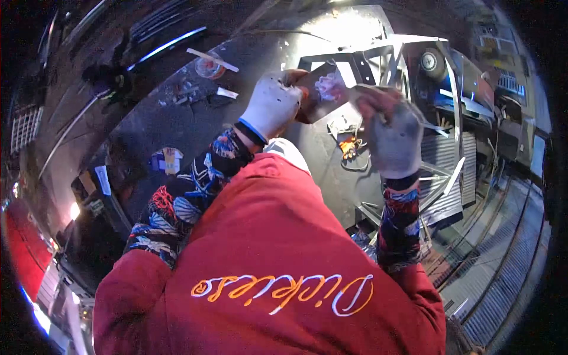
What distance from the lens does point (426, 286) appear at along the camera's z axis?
163 millimetres

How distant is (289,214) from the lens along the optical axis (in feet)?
0.869

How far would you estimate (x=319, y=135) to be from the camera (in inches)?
55.46

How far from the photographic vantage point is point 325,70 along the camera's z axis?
283mm

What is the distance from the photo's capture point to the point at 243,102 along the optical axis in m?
1.300

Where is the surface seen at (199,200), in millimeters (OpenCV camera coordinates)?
(-125, 34, 262)

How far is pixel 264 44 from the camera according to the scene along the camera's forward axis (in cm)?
104.9

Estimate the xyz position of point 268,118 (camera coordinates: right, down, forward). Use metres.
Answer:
(-0.015, -0.084, 0.243)

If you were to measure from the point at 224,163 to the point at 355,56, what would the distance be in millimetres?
747

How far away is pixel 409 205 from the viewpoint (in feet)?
0.752

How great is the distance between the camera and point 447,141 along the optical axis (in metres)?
2.130

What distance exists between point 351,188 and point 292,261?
5.372ft

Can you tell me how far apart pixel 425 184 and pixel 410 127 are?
2.041 meters

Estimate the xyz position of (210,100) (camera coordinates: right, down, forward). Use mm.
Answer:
(-508, -578, 1176)

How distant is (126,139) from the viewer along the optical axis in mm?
1114
